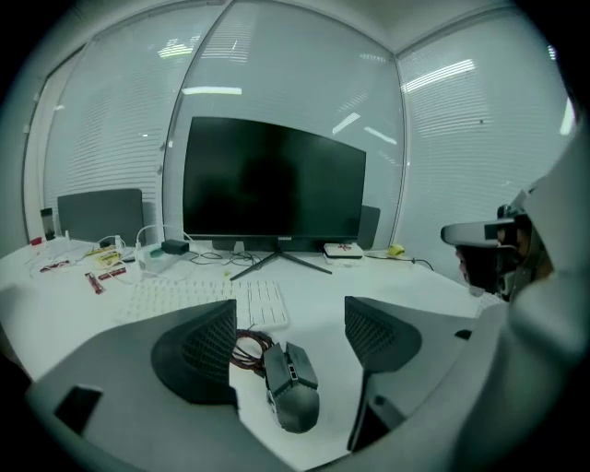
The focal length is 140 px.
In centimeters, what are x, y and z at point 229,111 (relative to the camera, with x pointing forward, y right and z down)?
(41.1, -26.0, -48.7)

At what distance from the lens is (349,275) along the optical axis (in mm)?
471

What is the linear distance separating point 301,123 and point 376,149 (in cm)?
44.5

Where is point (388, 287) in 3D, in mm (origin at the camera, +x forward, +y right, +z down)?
(405, 318, 181)

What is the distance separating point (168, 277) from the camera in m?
0.298

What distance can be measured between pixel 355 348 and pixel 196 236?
1.411ft

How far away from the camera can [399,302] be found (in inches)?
12.85

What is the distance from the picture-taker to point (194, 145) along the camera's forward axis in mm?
293

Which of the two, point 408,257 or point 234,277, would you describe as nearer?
point 234,277

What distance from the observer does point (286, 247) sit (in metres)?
0.572

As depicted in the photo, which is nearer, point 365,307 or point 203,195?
point 365,307

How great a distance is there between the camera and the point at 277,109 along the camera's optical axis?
1.511ft

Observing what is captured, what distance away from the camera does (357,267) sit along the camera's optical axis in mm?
532

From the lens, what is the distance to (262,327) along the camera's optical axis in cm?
21.6

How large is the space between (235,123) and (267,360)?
0.528 meters

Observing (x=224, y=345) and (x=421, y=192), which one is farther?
(x=421, y=192)

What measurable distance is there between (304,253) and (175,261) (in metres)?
0.495

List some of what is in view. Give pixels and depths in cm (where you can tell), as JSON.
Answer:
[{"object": "computer mouse", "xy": [290, 392]}, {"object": "worktop", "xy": [419, 287], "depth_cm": 39.9}]
